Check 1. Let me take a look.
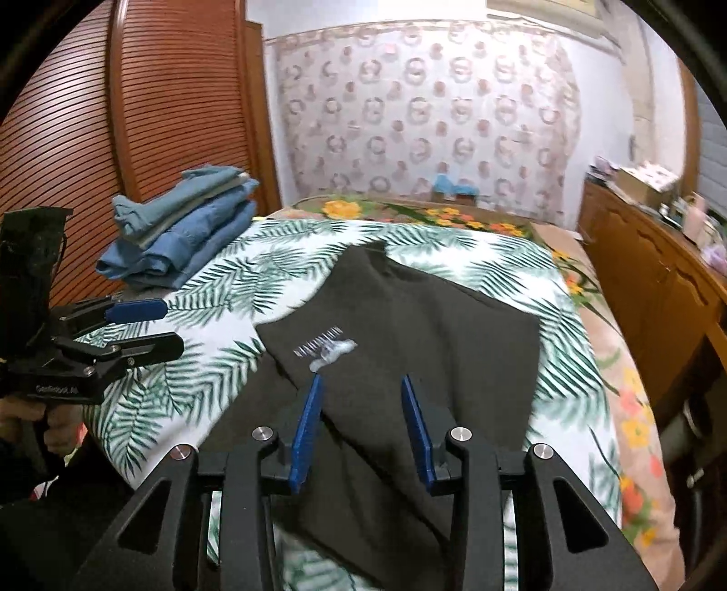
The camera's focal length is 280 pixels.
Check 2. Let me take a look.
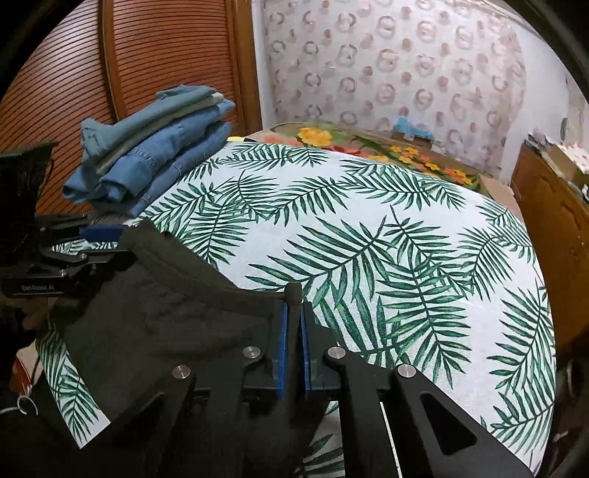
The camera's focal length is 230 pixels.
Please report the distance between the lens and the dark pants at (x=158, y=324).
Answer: Around 0.15 meters.
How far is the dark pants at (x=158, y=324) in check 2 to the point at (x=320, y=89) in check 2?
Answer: Around 2.08 meters.
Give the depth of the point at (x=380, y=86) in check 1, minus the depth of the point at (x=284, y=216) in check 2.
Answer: 1.31 meters.
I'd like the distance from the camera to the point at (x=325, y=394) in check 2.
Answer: Around 0.07 meters.
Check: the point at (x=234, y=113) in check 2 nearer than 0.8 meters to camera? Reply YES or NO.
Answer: NO.
